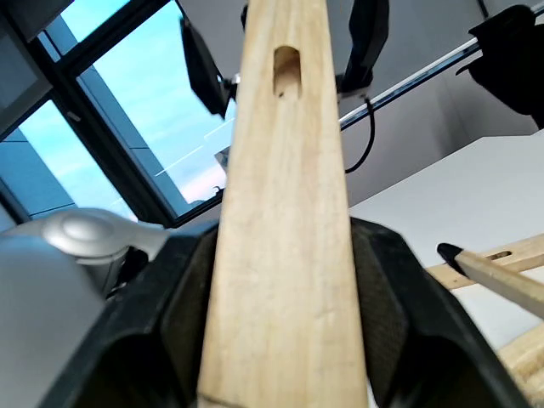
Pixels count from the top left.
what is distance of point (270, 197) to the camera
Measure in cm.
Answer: About 8.0 cm.
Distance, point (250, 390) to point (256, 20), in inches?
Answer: approx 4.9 in
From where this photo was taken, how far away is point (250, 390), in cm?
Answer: Looks like 6.1 cm.
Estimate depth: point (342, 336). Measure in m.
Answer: It's 0.065 m away.
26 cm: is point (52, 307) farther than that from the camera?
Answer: No.
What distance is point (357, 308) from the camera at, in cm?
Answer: Estimated at 6.8 cm.
